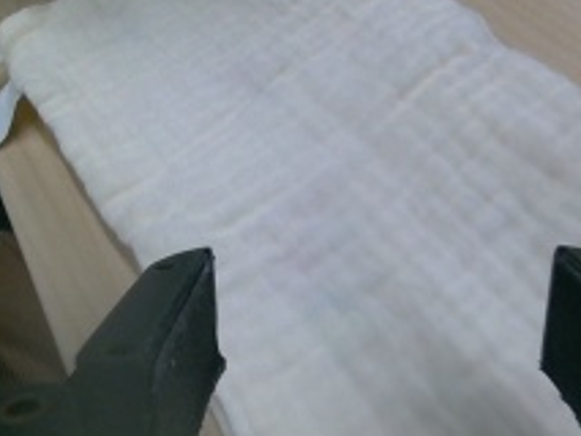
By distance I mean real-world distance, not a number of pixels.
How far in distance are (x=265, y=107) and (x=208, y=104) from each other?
0.075 ft

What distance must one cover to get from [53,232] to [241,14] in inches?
4.50

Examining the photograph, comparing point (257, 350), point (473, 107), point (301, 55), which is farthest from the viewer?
point (301, 55)

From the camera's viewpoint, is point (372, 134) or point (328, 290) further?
point (372, 134)

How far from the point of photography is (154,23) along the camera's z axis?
26.0 cm

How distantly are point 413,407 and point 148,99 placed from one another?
153mm

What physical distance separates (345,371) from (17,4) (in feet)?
0.828

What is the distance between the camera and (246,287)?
17.3 centimetres

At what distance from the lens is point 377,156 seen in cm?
18.7

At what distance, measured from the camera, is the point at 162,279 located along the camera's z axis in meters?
0.093

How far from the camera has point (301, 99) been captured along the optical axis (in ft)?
0.693

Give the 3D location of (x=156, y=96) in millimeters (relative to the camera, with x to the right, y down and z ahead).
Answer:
(-50, -46, 231)

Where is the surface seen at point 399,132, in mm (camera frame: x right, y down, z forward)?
(35, -27, 190)

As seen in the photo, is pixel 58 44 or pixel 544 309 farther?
pixel 58 44

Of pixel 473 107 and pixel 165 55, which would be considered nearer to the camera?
pixel 473 107

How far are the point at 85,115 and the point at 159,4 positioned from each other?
67 millimetres

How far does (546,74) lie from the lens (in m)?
0.189

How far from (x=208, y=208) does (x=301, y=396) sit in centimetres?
7.1

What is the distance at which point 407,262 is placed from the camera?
16.4cm

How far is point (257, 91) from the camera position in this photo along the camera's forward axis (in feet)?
0.719

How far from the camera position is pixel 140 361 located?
7.0cm

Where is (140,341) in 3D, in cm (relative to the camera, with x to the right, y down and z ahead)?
(-1.8, 1.5, 7.3)

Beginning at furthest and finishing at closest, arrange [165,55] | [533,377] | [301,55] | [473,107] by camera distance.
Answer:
[165,55], [301,55], [473,107], [533,377]
